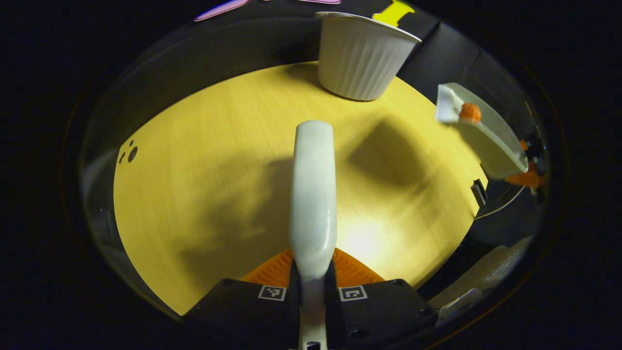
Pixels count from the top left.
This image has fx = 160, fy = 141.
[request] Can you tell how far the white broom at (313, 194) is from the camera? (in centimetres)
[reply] Depth: 11.3 cm.
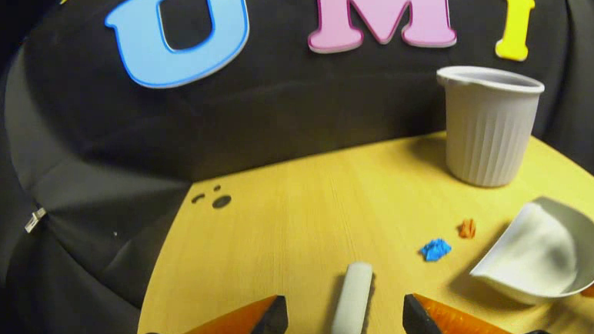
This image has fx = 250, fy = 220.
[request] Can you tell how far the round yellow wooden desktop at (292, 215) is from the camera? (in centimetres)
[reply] Depth: 52.8 cm.
